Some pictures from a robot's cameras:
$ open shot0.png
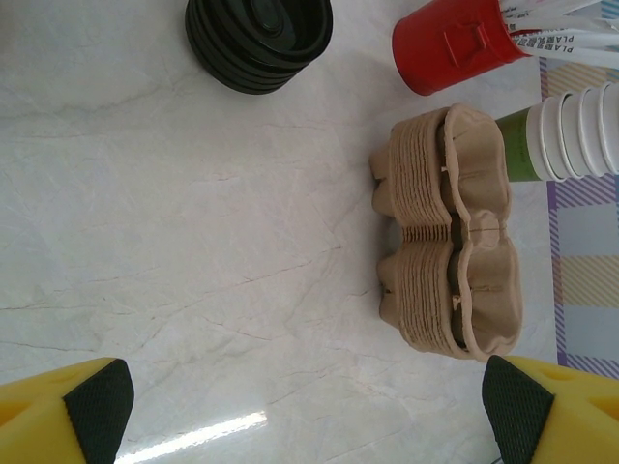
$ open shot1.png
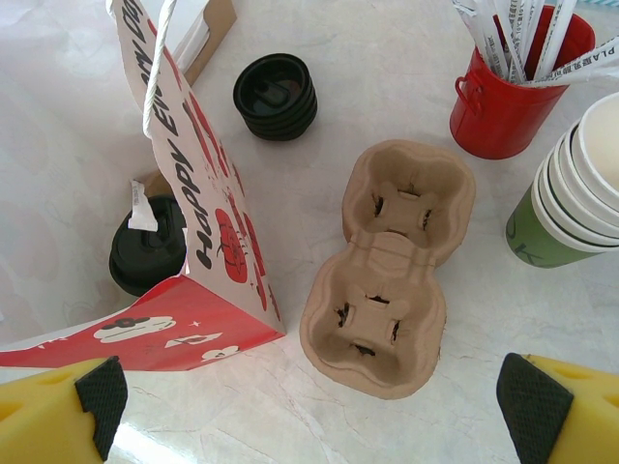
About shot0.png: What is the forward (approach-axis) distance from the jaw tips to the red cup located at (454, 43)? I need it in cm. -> The red cup located at (454, 43): 33.9 centimetres.
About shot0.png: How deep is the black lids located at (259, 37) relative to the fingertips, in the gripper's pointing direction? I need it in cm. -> I'd say 19.5 centimetres.
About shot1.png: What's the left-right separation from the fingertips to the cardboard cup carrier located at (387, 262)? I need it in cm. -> Should be 6.3 centimetres right.
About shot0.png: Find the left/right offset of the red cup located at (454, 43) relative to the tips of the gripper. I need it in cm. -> Looks like 14.6 centimetres right.
